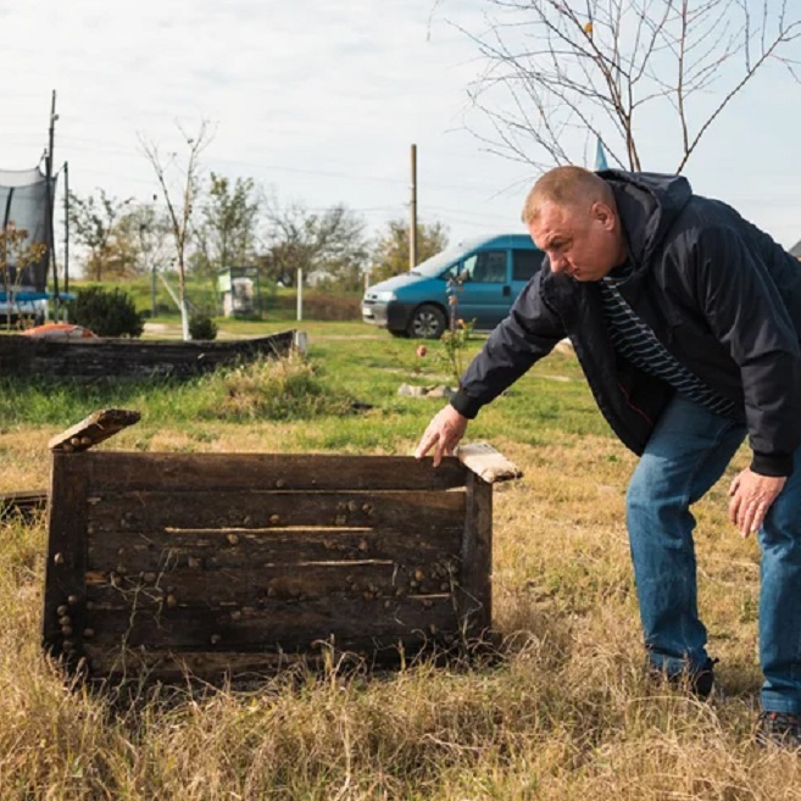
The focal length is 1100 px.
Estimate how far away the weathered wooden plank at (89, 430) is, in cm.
327.1
